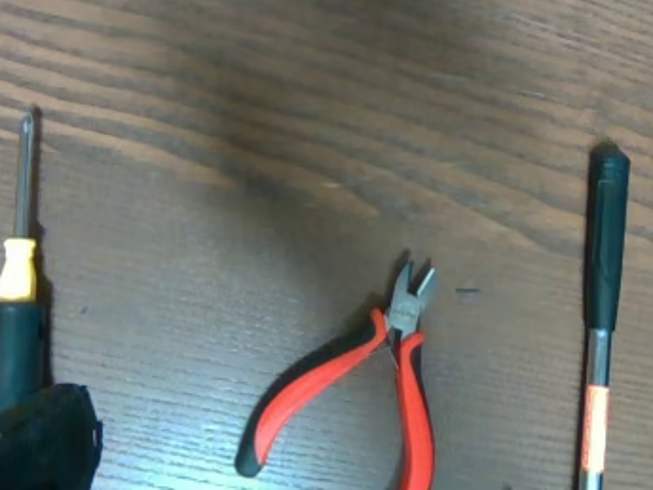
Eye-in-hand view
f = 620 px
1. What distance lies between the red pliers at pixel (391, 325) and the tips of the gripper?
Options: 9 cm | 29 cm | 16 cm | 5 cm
16 cm
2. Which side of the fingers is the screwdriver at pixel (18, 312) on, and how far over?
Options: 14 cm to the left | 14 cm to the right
14 cm to the left
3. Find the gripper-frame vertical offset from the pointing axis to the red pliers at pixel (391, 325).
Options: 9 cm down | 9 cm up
9 cm down
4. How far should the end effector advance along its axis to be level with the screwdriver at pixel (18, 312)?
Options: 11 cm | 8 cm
11 cm
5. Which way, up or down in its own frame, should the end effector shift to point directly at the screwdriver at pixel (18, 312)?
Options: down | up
down
